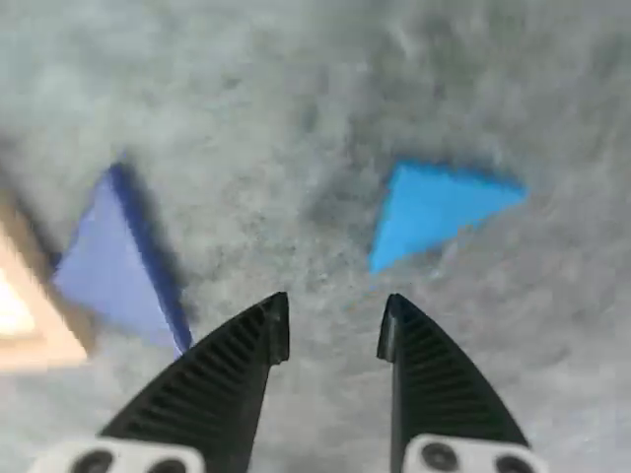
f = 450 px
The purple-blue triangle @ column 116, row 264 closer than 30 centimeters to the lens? yes
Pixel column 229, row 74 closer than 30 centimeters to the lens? yes
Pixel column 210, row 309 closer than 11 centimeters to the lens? no
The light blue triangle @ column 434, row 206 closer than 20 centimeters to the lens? yes
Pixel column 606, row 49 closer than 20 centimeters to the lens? yes
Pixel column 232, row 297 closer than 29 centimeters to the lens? yes
